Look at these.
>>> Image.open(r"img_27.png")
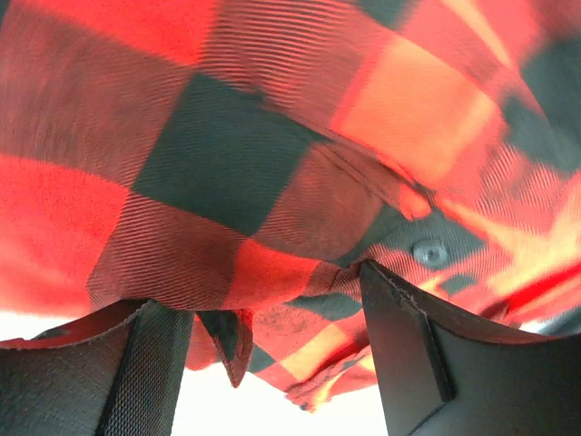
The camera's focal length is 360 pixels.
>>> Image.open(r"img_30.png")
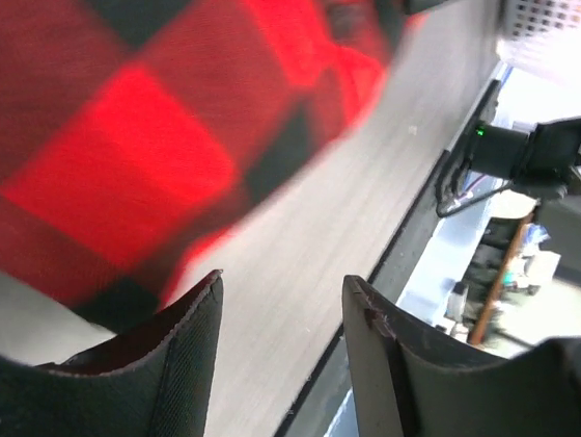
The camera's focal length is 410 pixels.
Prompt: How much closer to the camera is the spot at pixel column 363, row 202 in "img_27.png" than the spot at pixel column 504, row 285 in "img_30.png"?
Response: 119.9 inches.

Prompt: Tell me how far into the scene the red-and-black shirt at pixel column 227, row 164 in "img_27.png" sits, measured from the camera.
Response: Roughly 3.9 inches.

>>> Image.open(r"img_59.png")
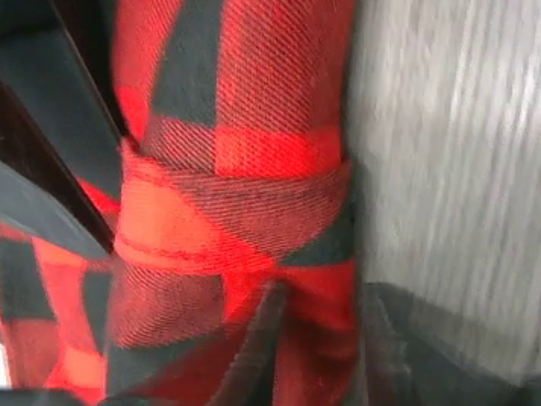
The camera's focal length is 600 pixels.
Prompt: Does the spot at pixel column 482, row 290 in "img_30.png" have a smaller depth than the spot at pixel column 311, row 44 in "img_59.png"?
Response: No.

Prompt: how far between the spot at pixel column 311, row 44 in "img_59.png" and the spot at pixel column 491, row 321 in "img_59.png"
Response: Roughly 2.8 inches.

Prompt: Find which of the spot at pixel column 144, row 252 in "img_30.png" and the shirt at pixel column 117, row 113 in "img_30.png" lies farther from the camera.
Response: The spot at pixel column 144, row 252 in "img_30.png".

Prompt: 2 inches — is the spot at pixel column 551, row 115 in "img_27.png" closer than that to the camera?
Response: No.

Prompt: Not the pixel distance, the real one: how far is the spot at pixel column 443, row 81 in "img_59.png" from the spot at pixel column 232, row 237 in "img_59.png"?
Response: Roughly 2.3 inches.

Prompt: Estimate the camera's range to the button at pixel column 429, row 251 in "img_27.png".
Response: Roughly 5.2 inches.

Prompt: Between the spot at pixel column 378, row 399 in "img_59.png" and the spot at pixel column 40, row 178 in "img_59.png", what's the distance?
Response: Roughly 4.3 inches.

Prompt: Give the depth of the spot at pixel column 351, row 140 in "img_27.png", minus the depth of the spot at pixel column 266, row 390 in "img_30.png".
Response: -7.3 inches.

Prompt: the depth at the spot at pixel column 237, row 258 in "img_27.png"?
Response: Roughly 4.4 inches.

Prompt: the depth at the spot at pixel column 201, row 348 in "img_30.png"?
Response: Roughly 4.3 inches.

